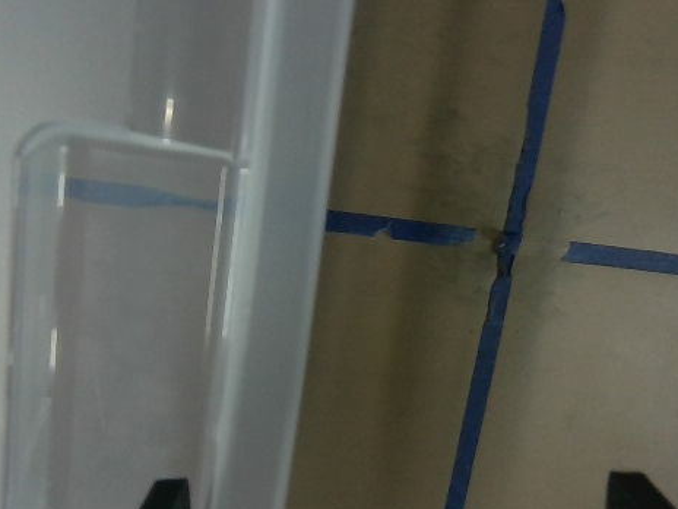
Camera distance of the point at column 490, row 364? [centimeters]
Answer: 33.3 cm from the camera.
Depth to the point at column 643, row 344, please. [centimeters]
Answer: The camera is 33.6 cm from the point at column 643, row 344.
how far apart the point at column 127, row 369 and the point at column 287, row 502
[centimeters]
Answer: It comes to 10.5 cm.
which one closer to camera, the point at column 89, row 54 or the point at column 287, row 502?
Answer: The point at column 89, row 54 is in front.
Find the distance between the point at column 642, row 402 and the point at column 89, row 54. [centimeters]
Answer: About 31.1 cm.
